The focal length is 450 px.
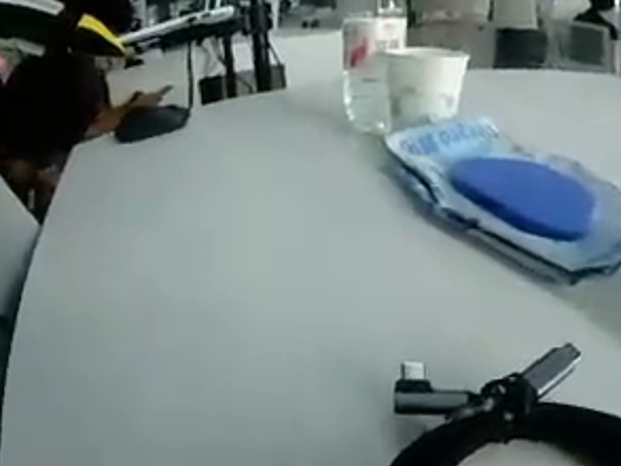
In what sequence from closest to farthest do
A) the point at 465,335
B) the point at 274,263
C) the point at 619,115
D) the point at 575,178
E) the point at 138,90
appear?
the point at 465,335 → the point at 274,263 → the point at 575,178 → the point at 619,115 → the point at 138,90

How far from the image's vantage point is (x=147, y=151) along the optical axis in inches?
18.62

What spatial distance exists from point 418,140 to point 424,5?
551.4 cm

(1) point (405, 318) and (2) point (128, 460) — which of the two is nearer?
(2) point (128, 460)

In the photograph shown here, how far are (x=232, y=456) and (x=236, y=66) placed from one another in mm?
1905

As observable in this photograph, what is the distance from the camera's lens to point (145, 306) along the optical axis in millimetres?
216

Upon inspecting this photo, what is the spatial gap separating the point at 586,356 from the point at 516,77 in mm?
718

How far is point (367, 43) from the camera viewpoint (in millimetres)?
386

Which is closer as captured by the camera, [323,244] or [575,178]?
[323,244]

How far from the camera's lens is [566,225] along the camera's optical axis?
0.711ft

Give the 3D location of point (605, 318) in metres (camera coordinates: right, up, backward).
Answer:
(0.129, -0.035, -0.165)

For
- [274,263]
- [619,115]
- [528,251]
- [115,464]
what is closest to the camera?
[115,464]

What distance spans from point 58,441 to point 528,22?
3.78 meters

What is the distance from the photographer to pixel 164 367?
17.4cm

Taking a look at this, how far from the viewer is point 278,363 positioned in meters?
0.17

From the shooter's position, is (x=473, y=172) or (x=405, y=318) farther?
(x=473, y=172)

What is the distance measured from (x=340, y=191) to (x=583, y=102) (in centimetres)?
48.5

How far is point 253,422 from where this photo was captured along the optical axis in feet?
0.47

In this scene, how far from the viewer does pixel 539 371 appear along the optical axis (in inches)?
4.81

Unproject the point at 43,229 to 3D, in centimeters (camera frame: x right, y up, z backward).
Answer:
(-22.8, 1.2, -33.2)

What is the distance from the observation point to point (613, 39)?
2173mm

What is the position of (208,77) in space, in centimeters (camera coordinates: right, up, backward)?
(-46.6, 68.5, -186.3)
